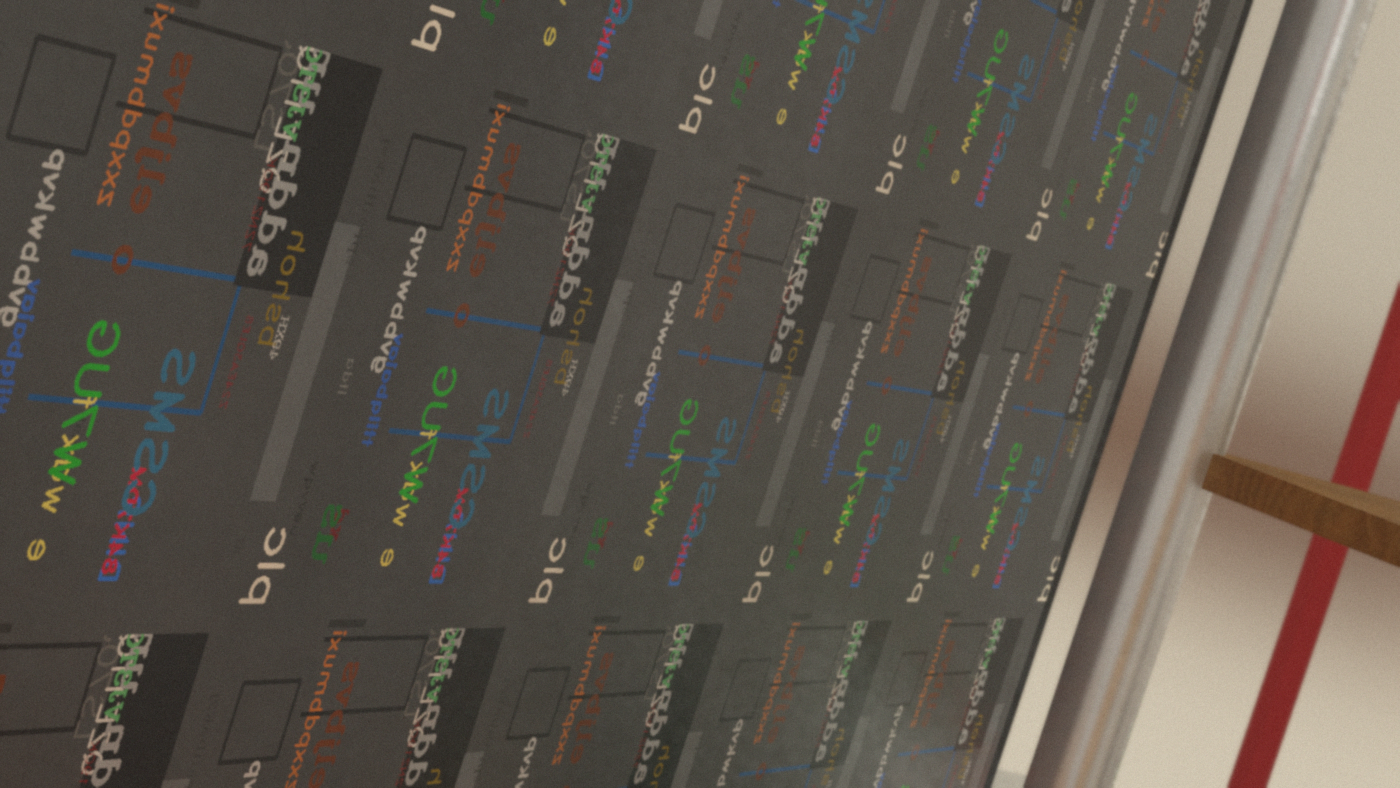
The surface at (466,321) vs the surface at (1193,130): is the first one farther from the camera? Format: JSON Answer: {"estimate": false}
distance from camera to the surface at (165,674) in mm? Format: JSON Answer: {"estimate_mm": 529}
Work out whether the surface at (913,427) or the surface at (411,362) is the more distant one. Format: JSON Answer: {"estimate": "surface at (913,427)"}
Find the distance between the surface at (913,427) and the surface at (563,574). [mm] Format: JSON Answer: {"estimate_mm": 172}
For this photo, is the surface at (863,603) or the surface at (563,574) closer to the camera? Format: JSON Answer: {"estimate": "surface at (563,574)"}
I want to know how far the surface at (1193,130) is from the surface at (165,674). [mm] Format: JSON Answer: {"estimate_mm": 474}
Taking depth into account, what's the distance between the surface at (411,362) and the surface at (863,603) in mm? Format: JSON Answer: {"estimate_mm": 263}
